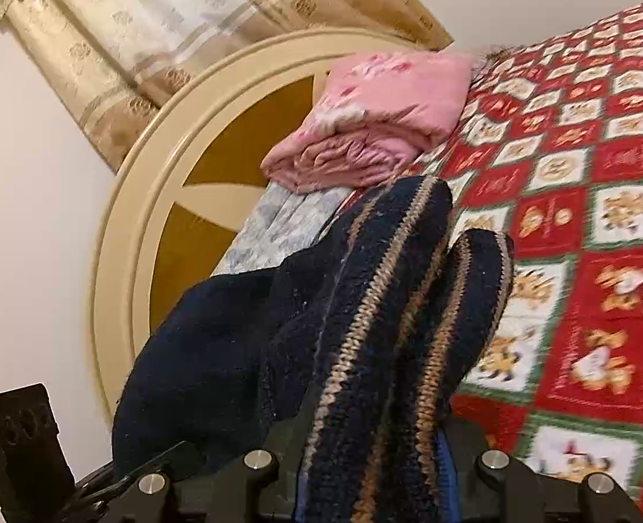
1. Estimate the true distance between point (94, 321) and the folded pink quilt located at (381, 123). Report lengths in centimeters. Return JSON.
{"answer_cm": 83}
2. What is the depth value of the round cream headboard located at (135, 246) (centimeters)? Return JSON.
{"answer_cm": 84}
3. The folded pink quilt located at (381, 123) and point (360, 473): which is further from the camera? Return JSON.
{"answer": "folded pink quilt located at (381, 123)"}
